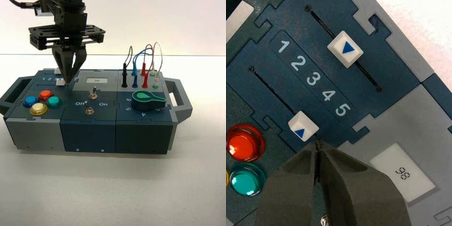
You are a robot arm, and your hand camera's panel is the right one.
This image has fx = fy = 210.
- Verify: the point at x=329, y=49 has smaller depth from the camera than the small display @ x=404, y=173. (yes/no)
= yes
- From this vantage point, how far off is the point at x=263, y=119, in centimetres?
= 15.1
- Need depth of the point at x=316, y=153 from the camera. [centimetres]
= 11.5
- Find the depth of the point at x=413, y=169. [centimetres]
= 16.7
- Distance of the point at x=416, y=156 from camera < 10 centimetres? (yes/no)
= no
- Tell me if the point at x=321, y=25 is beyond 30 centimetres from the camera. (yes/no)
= no
